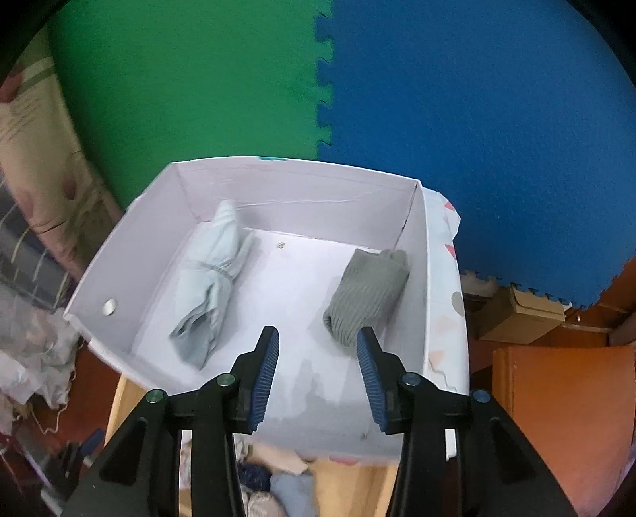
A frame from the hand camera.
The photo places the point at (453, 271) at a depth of 27.7cm.
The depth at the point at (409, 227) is 22.8cm.
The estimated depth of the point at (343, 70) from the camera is 26.1cm.
